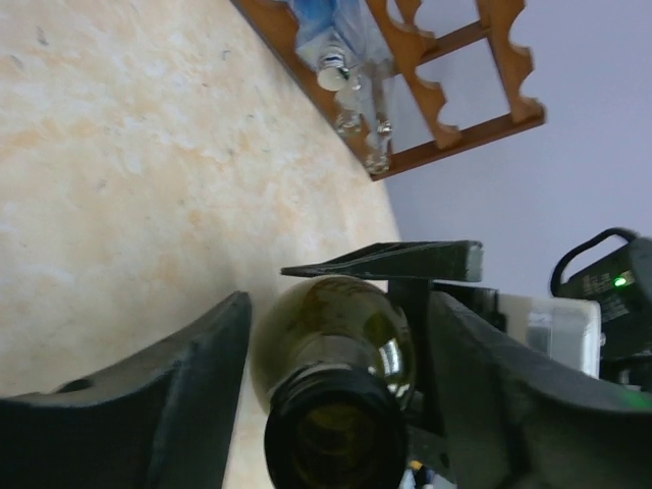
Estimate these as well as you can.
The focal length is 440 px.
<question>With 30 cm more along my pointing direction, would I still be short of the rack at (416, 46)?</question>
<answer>yes</answer>
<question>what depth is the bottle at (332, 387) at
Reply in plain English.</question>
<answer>The bottle at (332, 387) sits 8.4 cm from the camera.</answer>
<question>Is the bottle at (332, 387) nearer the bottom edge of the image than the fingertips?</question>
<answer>Yes.</answer>
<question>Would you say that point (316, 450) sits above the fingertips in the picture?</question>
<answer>No.</answer>
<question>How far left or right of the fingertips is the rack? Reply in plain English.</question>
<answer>Measured left/right from the fingertips, the rack sits 8.7 cm right.</answer>
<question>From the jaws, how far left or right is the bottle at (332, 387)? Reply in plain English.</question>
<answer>Compared with the fingertips, the bottle at (332, 387) sits off to the side by 0.1 cm left.</answer>
